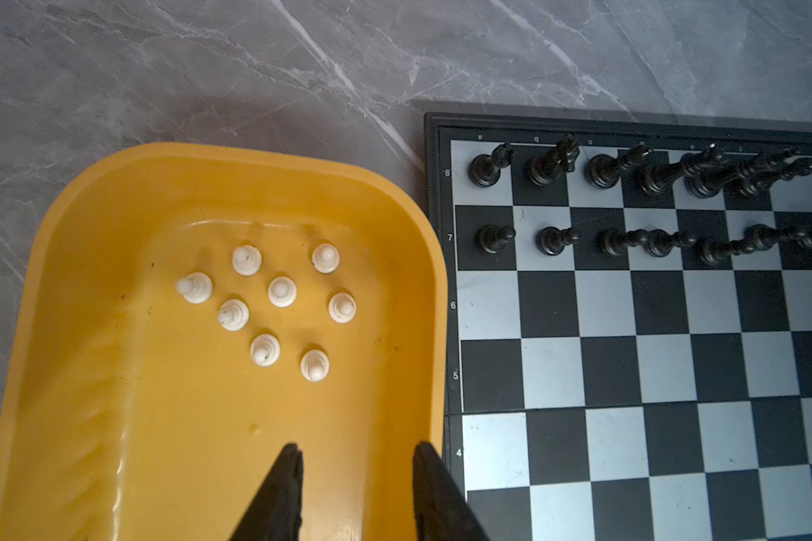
Suppose the picture is shown in a mirror. Does the white pawn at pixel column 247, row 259 then appear on the left?

no

Would a gripper entering from the left border of the photo reach the board at pixel column 669, row 423 sooner than one entering from the right border?

no

